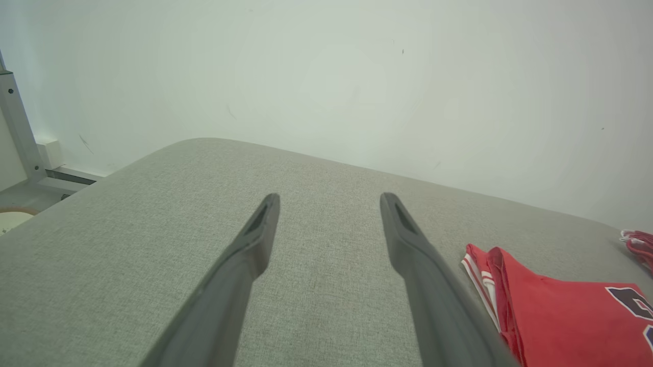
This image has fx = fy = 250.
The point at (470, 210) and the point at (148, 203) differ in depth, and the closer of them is the point at (148, 203).
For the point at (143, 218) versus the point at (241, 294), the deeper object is the point at (143, 218).
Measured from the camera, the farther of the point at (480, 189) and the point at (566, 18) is the point at (480, 189).
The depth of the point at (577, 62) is 56.1 centimetres.
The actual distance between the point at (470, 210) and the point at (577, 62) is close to 50.1 centimetres.
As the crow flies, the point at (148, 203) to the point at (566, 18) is 88.7 centimetres.
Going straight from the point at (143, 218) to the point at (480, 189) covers 79.5 centimetres.
